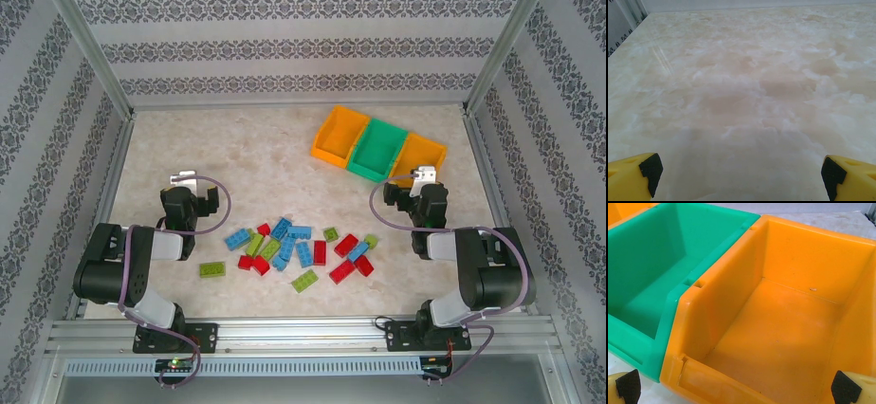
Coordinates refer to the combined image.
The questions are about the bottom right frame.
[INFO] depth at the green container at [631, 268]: 21.6 cm
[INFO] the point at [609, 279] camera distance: 19.7 cm
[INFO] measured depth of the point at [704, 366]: 13.2 cm
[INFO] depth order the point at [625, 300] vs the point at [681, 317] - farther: the point at [625, 300]
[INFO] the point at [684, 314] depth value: 12.9 cm
